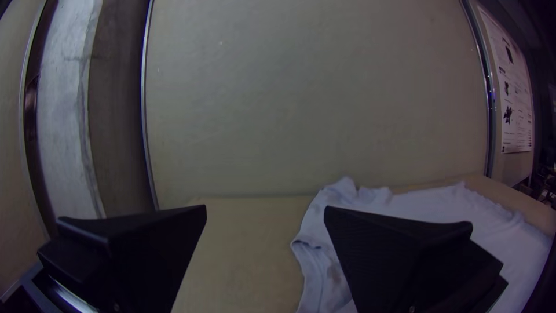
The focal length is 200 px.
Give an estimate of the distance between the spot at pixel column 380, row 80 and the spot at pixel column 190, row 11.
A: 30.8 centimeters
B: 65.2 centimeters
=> B
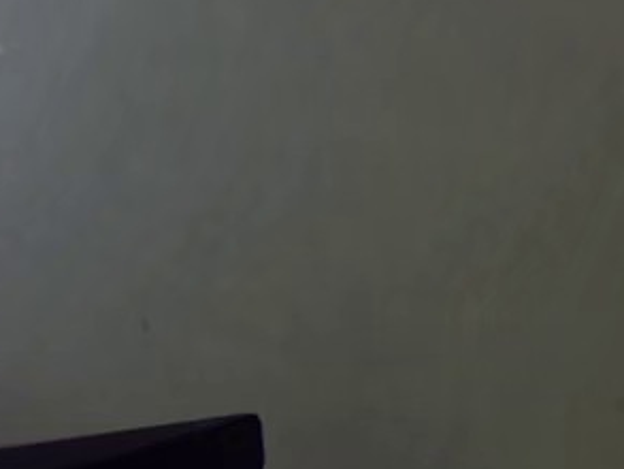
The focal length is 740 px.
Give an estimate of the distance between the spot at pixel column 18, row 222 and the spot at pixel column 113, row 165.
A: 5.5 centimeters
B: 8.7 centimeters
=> B
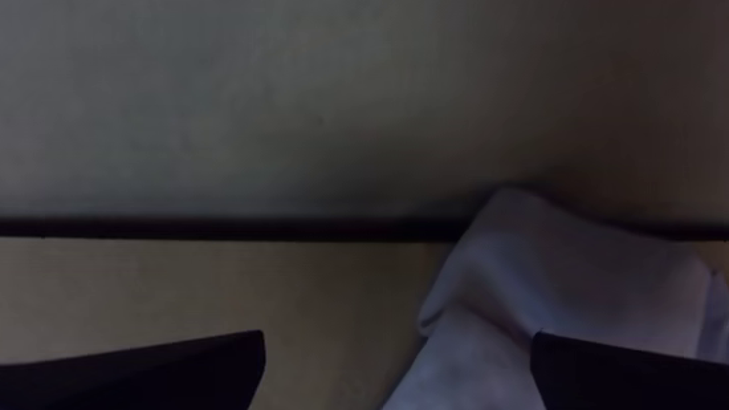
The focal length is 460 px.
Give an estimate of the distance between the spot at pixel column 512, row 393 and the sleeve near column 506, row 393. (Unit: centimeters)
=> 0.2 centimeters
